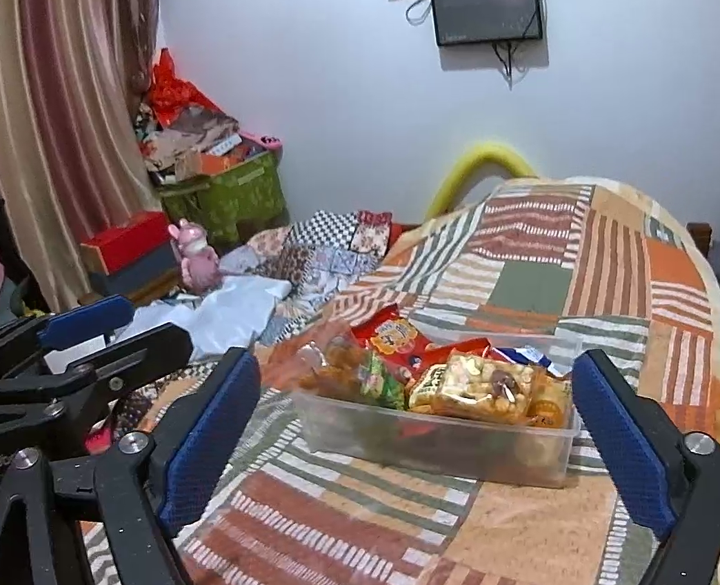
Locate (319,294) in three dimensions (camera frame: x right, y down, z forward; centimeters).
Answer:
(-10.9, 0.5, 115.5)

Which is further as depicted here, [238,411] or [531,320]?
[531,320]

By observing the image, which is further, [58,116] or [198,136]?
[198,136]

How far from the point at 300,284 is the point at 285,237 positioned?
203mm

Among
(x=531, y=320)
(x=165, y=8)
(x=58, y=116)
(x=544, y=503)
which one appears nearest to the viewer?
(x=544, y=503)

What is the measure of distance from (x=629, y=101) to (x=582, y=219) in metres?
0.975

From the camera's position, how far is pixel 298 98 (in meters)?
1.776

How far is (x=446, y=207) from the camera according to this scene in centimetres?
172.4

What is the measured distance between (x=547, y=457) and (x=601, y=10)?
1516 mm

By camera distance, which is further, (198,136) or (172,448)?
(198,136)

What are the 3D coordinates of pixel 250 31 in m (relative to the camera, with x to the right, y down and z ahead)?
(-0.558, -1.198, 1.693)

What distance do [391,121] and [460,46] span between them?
0.428 metres

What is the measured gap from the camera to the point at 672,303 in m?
0.468

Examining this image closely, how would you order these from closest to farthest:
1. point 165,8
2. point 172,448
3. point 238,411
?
point 172,448 → point 238,411 → point 165,8

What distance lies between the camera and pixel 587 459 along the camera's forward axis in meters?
0.331

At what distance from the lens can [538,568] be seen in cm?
25.1

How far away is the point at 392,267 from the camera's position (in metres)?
0.779

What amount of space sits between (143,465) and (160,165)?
6.446 feet

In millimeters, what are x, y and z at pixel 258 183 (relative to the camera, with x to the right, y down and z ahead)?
(-464, -478, 1849)

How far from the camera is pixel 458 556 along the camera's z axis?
279 mm

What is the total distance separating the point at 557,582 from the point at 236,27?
2206 millimetres

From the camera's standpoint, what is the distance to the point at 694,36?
0.950 metres

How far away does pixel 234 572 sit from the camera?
0.292 m
